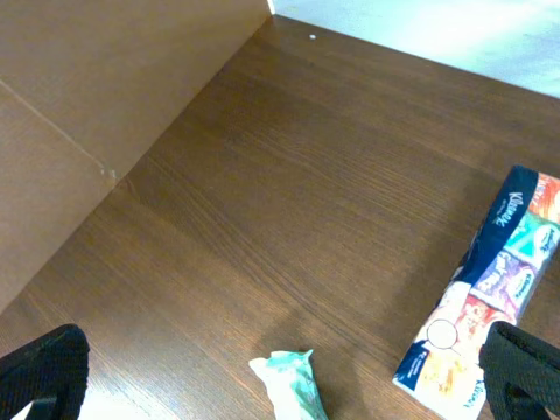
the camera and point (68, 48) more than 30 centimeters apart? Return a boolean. true
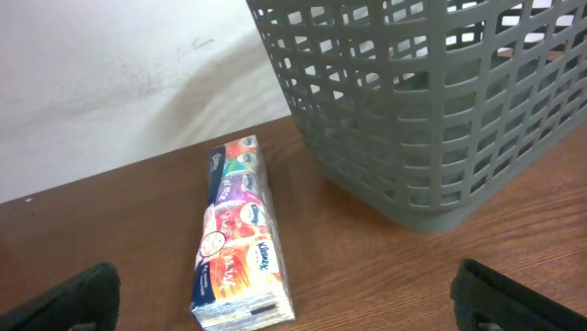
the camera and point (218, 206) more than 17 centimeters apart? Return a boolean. true
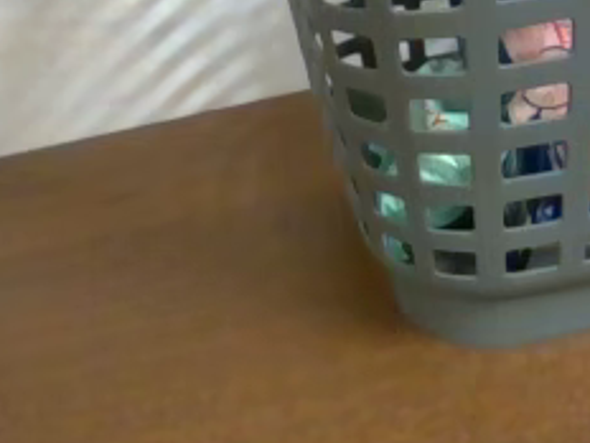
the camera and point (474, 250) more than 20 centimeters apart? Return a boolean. true
